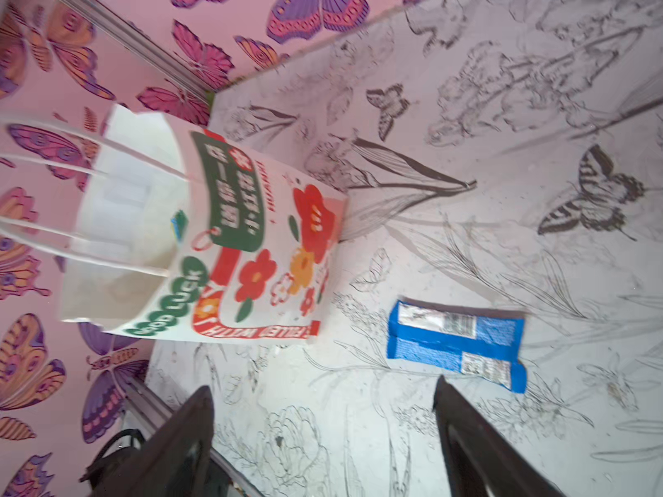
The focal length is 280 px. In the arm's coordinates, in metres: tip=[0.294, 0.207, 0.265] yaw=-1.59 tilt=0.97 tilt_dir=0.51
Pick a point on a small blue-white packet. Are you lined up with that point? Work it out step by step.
Small blue-white packet: pixel (466, 340)
Going straight down, the gripper lands at: (464, 360)
Offset right in the picture ≈ 0.005 m
Offset up in the picture ≈ 0.018 m
Picture right, in the arm's axes = (cos(yaw), sin(yaw)) = (cos(-1.59), sin(-1.59)) = (-0.019, -1.000)
Picture up, in the arm's axes = (-sin(yaw), cos(yaw)) = (1.000, -0.019)
Move = offset right * picture right + offset up * picture up = 0.005 * (-0.019, -1.000) + 0.018 * (1.000, -0.019) = (0.018, -0.005) m
New position = tip + move = (0.294, 0.207) + (0.018, -0.005) = (0.312, 0.202) m
Length of the move = sqrt(0.018^2 + (-0.005)^2) = 0.019 m
Lined up (within 0.02 m)? 0.019 < 0.02, so yes
